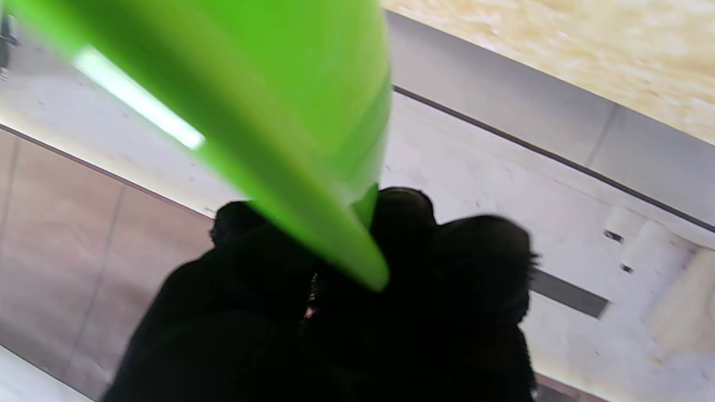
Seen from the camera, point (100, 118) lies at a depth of 21in.
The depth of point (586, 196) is 21in.
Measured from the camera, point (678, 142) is 20in away.
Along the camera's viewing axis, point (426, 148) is 21in out.
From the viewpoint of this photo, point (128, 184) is 22in away.
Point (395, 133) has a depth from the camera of 20in.
